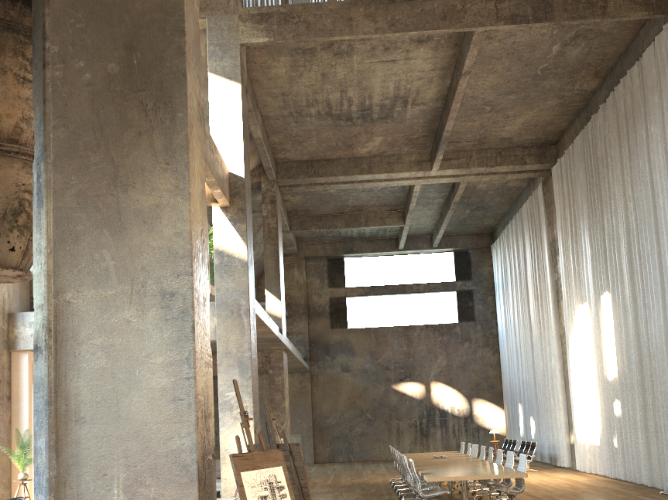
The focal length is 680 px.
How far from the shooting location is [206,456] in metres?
5.12

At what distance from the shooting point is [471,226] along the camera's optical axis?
28.3m

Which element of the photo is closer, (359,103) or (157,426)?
(157,426)

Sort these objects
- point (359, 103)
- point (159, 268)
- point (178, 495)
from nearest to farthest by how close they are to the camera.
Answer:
point (178, 495)
point (159, 268)
point (359, 103)

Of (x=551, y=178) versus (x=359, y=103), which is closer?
(x=359, y=103)

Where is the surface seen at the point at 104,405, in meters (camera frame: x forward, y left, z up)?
(4.97, 1.72, -1.16)

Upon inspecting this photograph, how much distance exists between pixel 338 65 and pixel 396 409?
16.5 meters

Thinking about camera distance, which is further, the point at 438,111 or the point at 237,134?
the point at 438,111

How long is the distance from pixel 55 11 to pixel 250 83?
33.7 ft

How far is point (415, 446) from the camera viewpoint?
2744 cm

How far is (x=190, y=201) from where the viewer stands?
5.34 meters

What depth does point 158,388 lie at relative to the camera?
4.99 metres

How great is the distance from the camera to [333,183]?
69.0ft

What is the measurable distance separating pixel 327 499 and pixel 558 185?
11.0m

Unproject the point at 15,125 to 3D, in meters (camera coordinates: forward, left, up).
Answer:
(7.70, 3.49, 1.35)

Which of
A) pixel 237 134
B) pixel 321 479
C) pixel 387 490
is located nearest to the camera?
pixel 237 134

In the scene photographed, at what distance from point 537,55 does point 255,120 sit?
6.40 metres

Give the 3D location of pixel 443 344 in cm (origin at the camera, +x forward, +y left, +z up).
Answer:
(2845, -463, -396)

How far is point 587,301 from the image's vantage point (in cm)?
1738

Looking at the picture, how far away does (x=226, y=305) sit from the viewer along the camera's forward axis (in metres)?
12.1

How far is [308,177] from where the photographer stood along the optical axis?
2038cm

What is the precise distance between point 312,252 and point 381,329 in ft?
14.5

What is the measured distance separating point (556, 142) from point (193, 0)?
16.0 metres
